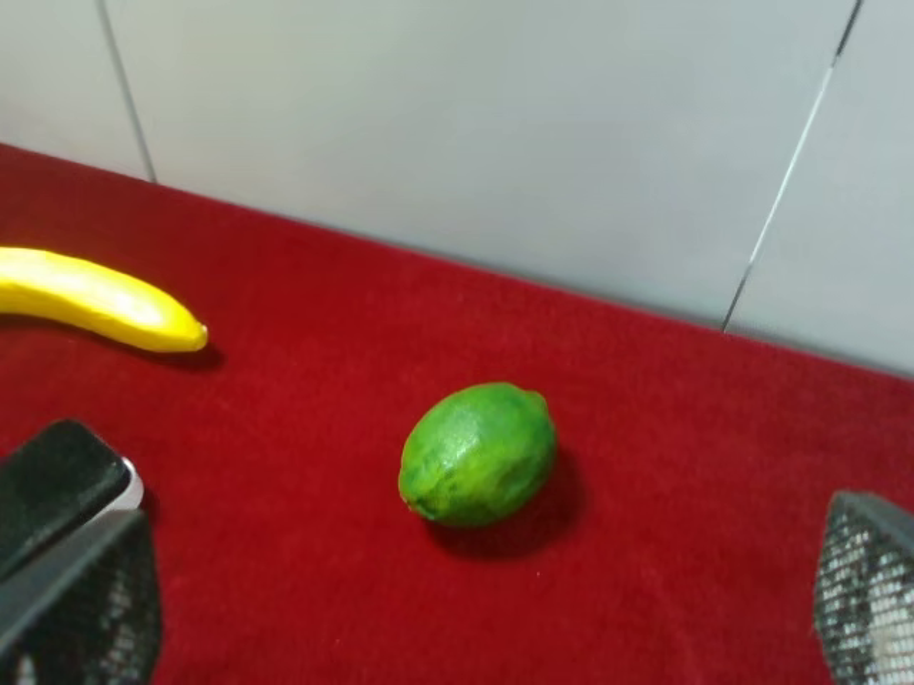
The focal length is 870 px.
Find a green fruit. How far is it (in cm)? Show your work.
Pixel: (480, 453)
Endpoints: (454, 526), (502, 382)
Size in the image = √((502 - 454)² + (526 - 382)²) = 152 px
Physical size ≈ 7.5 cm
Distance = focal length · physical size / size in the image = 870 · 7.5 / 152 = 42.9 cm
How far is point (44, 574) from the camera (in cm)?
9.0
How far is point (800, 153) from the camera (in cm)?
45.8
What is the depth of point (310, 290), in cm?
55.3
